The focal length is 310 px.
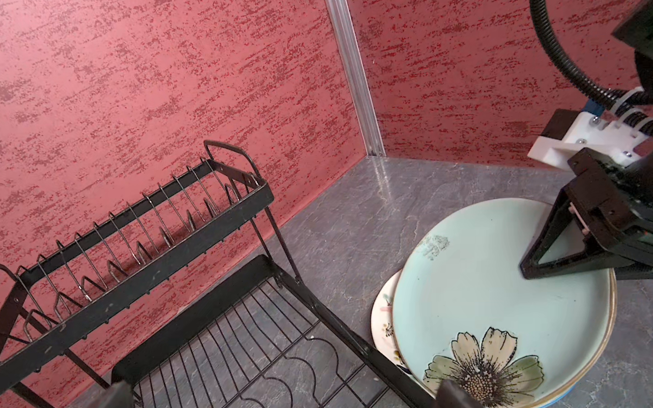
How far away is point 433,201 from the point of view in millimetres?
595

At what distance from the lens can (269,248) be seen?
651mm

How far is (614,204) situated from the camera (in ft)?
0.73

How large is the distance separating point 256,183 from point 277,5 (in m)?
0.52

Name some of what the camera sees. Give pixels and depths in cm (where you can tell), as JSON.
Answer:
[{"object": "dish rack", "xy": [131, 274]}, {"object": "green flower plate", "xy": [500, 301], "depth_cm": 31.4}]

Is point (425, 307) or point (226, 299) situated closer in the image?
point (425, 307)

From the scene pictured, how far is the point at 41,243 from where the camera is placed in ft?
1.41

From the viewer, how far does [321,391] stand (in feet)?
1.11

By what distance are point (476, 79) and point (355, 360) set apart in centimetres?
54.0

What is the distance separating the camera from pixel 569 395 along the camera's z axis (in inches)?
11.83

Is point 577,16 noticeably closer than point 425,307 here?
No

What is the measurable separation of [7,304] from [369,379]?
38.4 cm

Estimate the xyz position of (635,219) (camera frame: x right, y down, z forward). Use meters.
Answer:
(0.181, 0.010, 0.212)

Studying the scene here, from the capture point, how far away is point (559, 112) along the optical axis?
1.050 feet

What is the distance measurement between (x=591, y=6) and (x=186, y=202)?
684 millimetres

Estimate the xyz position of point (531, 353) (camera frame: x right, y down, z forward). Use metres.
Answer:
(0.164, 0.115, 0.271)

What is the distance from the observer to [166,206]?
1.803 feet

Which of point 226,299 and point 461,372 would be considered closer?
point 461,372
